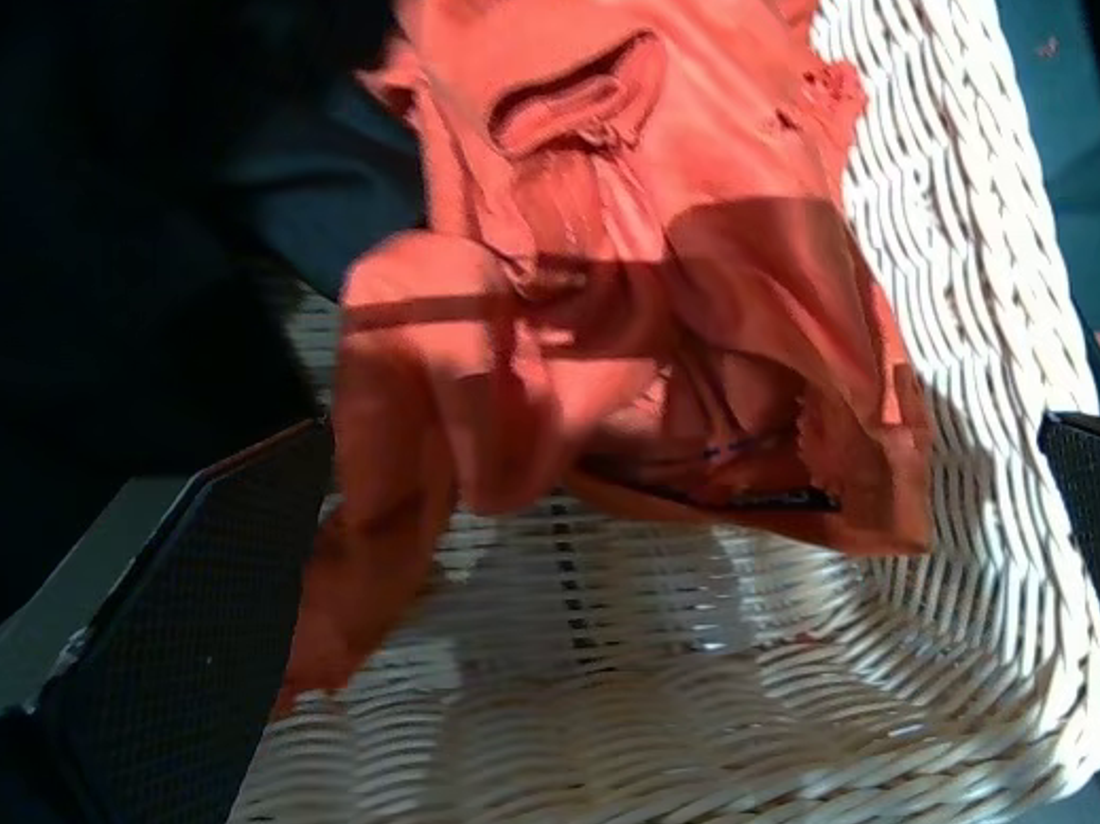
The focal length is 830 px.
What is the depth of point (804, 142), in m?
0.178
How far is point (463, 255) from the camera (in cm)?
16.5
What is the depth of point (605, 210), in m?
0.177
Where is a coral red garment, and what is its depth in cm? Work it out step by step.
Location: (634, 316)
Opposite edges: (352, 270), (867, 270)
Size in pixels = 867 - 352 = 515 px
Real size ~ 10.9 cm
Distance from the camera = focal length * real size / size in pixels = 830 * 10.9 / 515 = 17.6 cm
